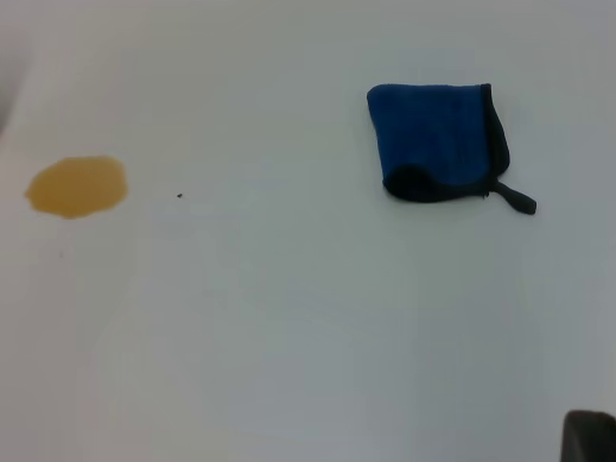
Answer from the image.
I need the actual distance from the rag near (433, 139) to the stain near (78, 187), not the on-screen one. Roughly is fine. 295 millimeters
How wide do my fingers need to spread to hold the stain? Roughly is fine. 79 millimeters
